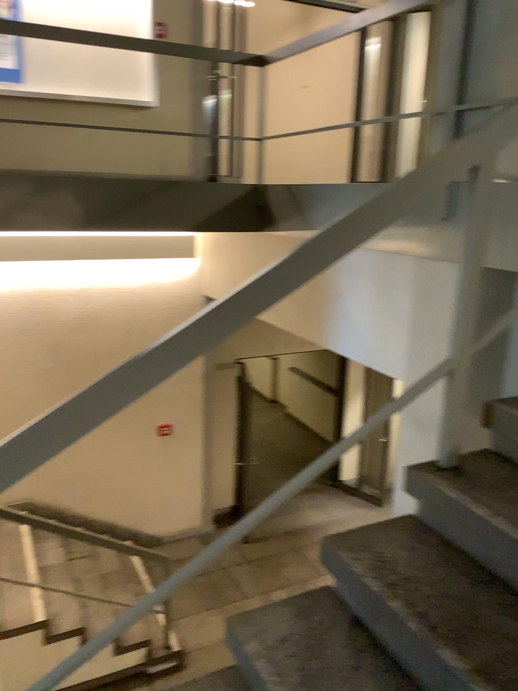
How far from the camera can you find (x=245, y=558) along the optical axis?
5.58 ft

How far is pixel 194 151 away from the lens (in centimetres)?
420

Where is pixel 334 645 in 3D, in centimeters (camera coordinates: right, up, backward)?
(19, -77, -143)

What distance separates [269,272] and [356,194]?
2.08 m

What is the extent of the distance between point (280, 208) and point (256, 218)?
29cm

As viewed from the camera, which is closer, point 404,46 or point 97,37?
point 404,46

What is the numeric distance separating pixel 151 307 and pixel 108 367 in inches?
7.6

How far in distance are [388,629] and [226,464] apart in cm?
62

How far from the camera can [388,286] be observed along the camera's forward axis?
343cm

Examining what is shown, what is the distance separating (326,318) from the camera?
4.28 meters

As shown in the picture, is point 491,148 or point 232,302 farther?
point 491,148

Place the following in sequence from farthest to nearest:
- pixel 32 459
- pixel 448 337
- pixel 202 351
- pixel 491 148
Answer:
pixel 448 337
pixel 491 148
pixel 202 351
pixel 32 459

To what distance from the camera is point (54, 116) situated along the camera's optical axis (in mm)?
3670

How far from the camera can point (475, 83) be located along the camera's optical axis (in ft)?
8.31

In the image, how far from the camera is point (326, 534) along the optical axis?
1.65 metres

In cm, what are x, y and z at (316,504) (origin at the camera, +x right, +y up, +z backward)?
(17, -49, -168)

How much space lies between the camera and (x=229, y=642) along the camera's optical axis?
142 cm

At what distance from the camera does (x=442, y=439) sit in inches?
109

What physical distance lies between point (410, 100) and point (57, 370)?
227 centimetres

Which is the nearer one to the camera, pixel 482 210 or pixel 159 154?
pixel 482 210

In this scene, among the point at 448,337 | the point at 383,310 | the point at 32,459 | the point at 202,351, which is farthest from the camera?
the point at 383,310

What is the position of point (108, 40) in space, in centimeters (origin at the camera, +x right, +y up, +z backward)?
(-96, 191, -368)

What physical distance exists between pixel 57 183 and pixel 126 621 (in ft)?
10.2
